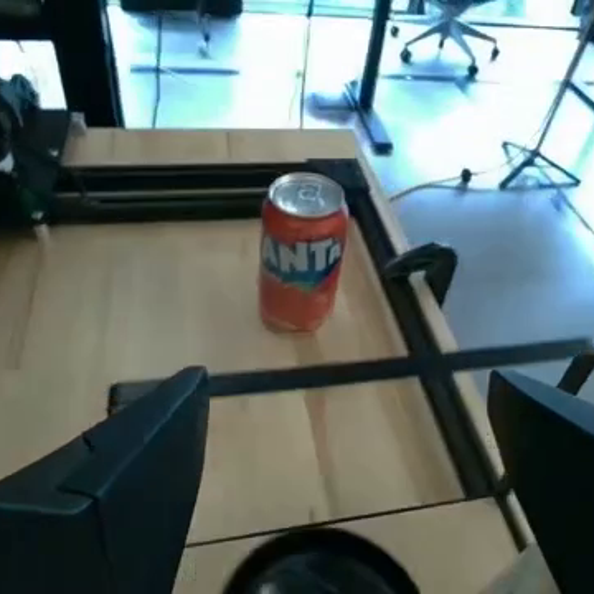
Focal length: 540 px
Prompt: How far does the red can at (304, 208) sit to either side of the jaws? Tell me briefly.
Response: 16 millimeters to the left, more or less.

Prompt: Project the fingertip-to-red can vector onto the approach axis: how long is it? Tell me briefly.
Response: The red can is 279 millimeters ahead.

